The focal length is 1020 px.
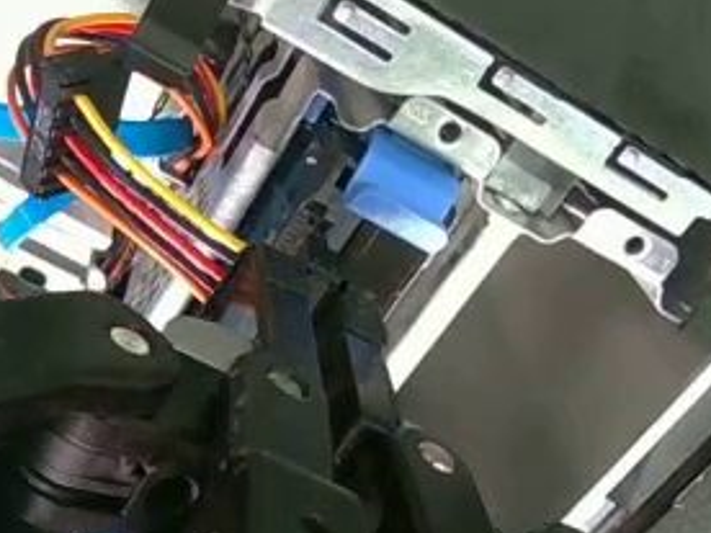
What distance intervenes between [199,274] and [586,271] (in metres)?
0.12

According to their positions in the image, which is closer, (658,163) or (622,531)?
(658,163)

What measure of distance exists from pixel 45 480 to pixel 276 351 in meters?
0.03

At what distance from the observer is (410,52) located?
0.465 feet

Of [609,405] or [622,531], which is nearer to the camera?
[622,531]

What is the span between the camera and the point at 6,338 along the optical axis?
9.9 cm

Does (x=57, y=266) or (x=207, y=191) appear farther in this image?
(x=57, y=266)

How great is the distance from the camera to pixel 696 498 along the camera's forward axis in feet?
0.57

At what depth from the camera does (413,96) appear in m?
0.15

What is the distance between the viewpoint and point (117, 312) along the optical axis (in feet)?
0.38

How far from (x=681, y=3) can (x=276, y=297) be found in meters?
0.06

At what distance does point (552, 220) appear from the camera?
0.17 metres

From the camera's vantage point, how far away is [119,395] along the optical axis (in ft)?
0.35

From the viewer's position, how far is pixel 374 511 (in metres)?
0.12

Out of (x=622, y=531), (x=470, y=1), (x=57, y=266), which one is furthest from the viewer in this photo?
(x=57, y=266)

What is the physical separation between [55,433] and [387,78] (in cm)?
6.8

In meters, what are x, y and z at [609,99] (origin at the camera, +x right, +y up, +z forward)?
(0.033, 0.022, 0.143)

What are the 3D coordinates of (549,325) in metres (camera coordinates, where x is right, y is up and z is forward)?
(0.047, -0.015, 0.257)

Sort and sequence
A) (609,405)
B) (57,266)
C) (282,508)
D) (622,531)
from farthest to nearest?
(57,266) → (609,405) → (622,531) → (282,508)

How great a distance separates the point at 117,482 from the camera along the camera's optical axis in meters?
0.11

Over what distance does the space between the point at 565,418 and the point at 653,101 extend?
0.323ft

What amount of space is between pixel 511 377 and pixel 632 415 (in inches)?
2.99

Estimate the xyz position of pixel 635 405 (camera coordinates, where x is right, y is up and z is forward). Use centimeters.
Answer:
(5.0, -2.5, 18.9)
